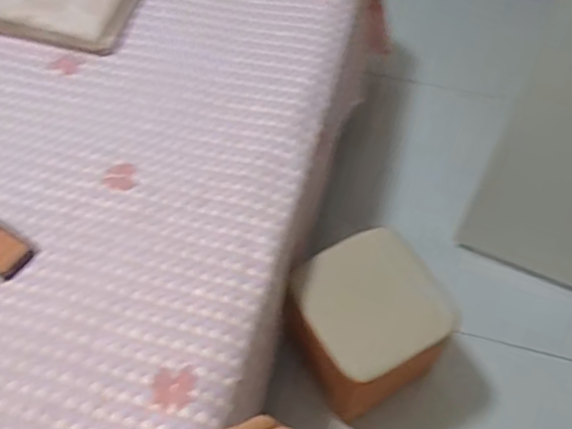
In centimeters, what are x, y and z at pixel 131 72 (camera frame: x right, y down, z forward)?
(-33.2, -30.5, 126.6)

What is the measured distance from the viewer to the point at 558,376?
1.39 metres

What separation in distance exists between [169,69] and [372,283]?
2.052ft

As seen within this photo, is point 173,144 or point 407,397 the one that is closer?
point 173,144

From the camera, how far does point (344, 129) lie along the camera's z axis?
5.296 feet

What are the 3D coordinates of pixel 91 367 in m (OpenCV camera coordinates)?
(-0.303, 0.238, 0.930)

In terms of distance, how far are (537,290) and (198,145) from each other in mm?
932

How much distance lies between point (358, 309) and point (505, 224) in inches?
20.77

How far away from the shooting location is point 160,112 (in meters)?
1.21

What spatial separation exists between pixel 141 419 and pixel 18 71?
2.594 ft

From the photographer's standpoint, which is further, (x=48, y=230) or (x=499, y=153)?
(x=499, y=153)

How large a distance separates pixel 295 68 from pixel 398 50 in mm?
654

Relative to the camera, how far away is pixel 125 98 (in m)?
1.23

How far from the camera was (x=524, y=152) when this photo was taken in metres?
1.42

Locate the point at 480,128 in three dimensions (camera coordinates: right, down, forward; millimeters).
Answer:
(649, -290, 1966)

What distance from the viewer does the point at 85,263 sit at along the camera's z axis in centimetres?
104.0

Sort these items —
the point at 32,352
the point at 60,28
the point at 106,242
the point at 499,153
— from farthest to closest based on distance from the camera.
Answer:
the point at 499,153 > the point at 60,28 > the point at 106,242 > the point at 32,352

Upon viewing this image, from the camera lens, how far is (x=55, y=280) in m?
1.02

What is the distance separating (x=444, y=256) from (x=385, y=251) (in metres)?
0.44

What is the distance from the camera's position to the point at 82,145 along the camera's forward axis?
1169 mm

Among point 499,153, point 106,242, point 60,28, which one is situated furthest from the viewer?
point 499,153

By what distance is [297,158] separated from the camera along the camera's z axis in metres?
1.15

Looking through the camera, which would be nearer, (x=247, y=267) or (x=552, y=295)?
(x=247, y=267)
